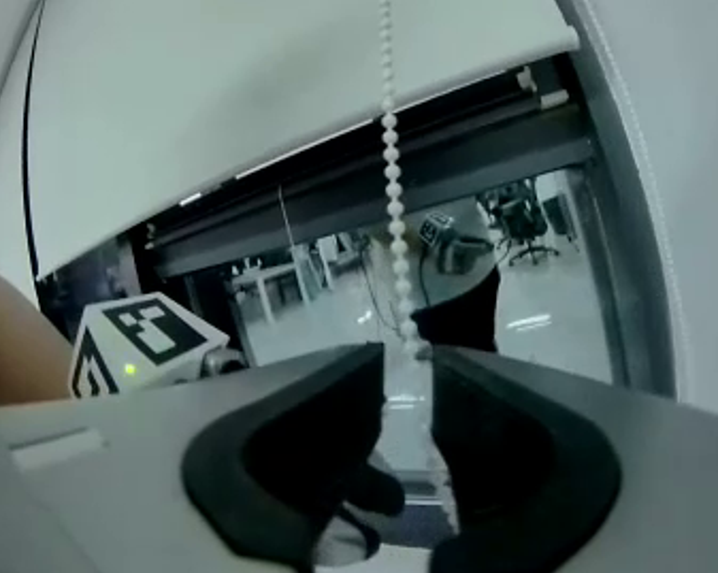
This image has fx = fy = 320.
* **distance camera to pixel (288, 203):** 478 mm
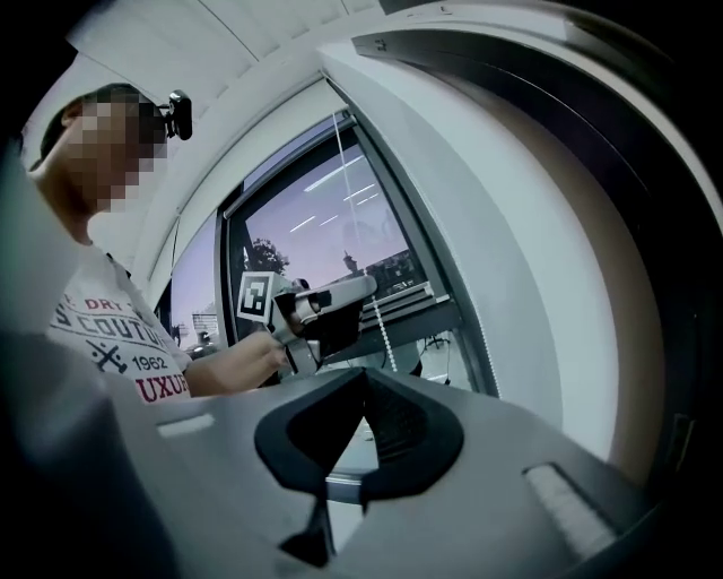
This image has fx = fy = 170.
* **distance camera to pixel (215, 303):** 644 mm
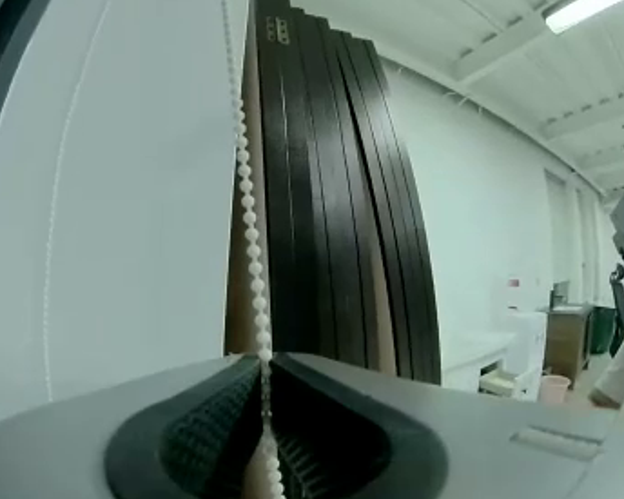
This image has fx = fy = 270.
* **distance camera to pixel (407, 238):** 565 mm
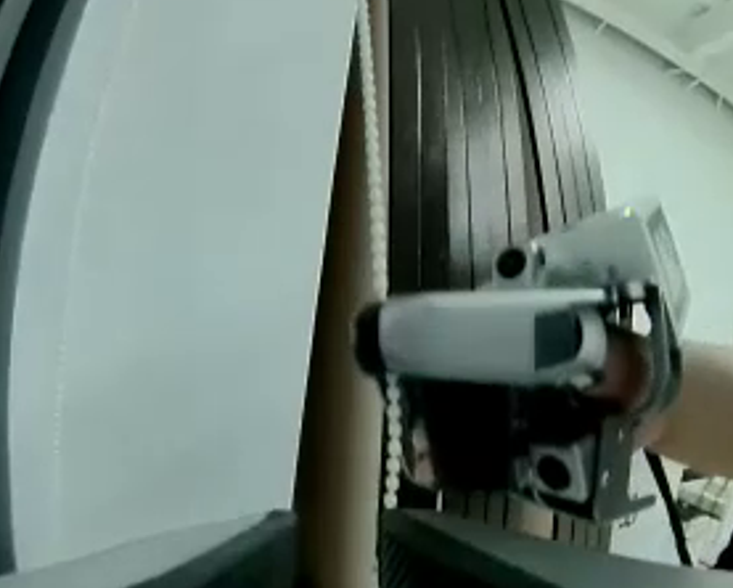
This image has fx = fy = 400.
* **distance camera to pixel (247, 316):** 295 mm
